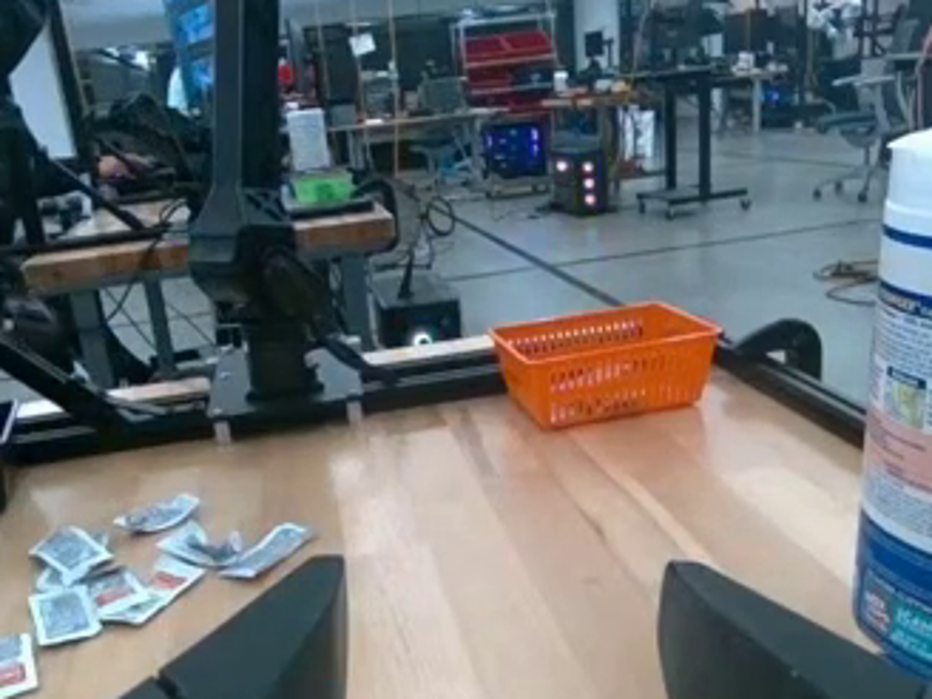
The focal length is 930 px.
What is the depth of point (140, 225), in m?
1.790
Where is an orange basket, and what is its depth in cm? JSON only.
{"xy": [600, 365], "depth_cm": 67.9}
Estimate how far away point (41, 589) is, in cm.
53.1
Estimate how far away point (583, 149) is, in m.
4.599
